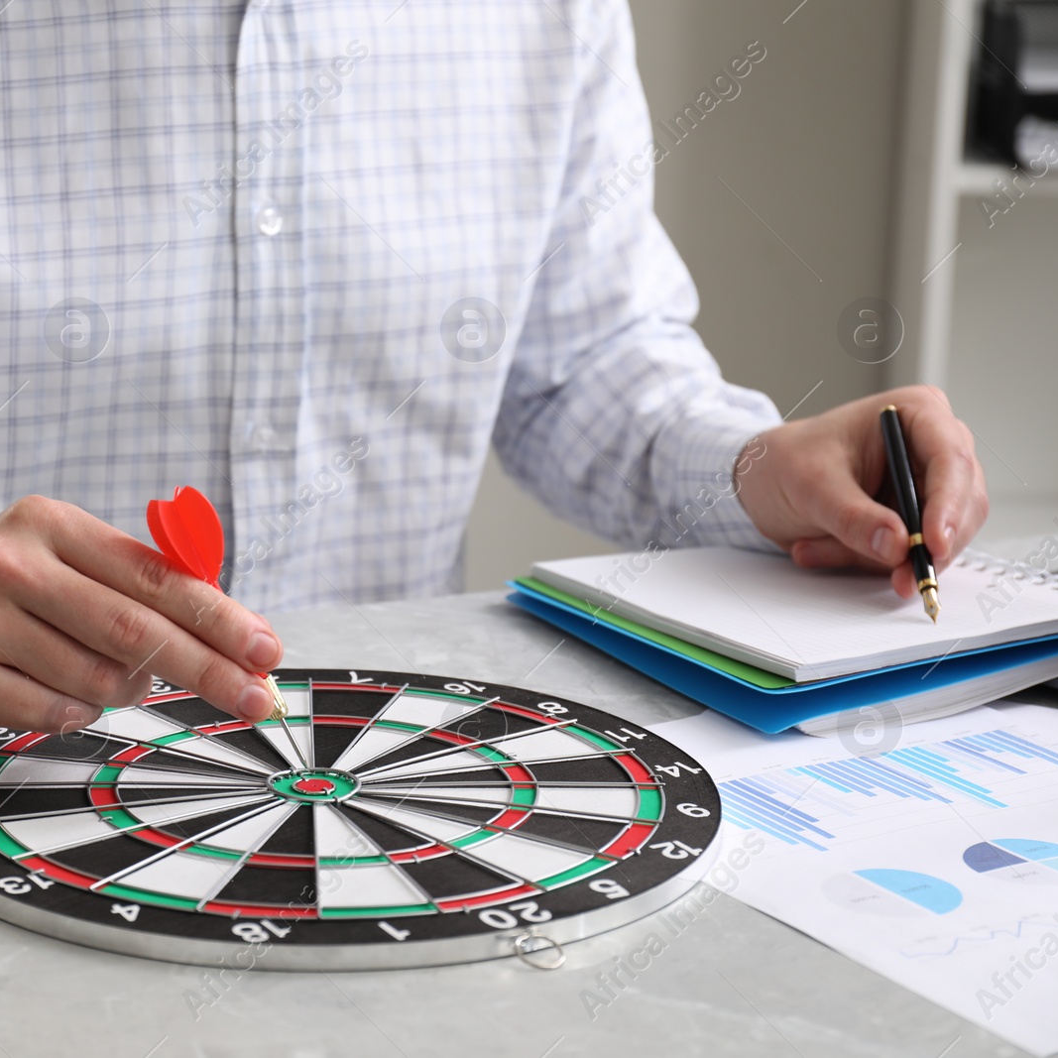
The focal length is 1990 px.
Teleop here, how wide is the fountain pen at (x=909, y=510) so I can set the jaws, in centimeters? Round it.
About 1cm
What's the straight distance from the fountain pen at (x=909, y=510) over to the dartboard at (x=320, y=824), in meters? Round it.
About 0.44m
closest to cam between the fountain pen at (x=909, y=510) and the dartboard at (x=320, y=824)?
The dartboard
